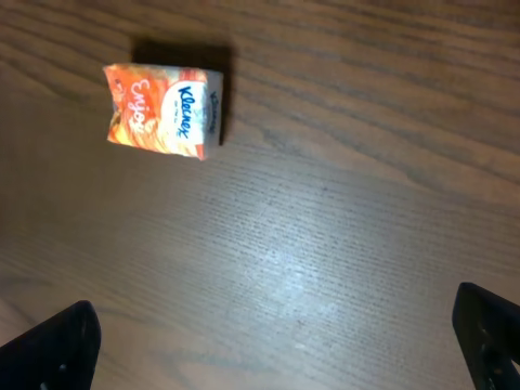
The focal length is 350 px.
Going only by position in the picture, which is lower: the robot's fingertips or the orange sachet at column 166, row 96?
the robot's fingertips
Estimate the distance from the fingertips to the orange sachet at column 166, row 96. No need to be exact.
0.15 m
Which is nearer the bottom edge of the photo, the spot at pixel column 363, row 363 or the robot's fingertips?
the spot at pixel column 363, row 363
